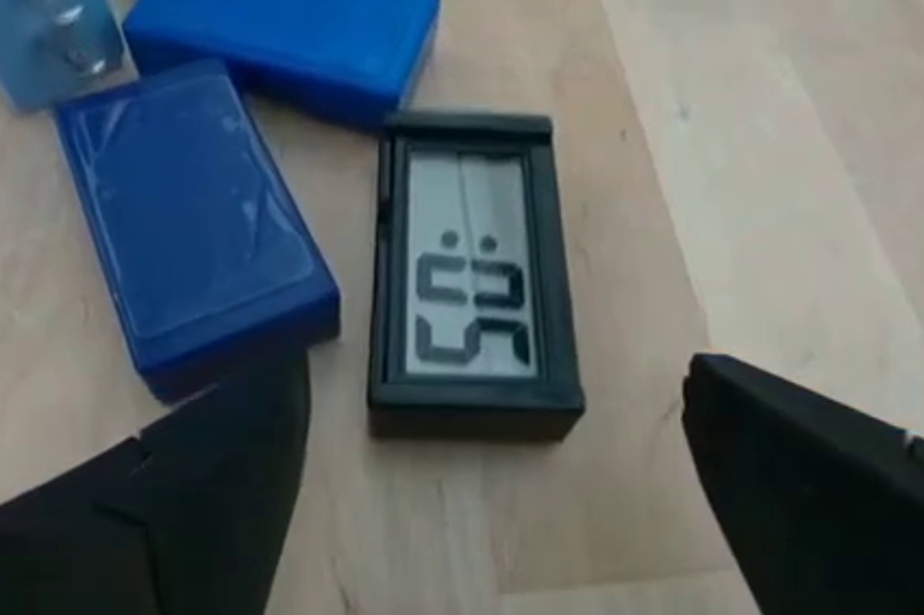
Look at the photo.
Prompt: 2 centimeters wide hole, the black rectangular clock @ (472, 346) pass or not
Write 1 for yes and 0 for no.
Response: 0

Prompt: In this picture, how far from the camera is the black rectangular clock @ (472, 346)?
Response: 4.7 inches

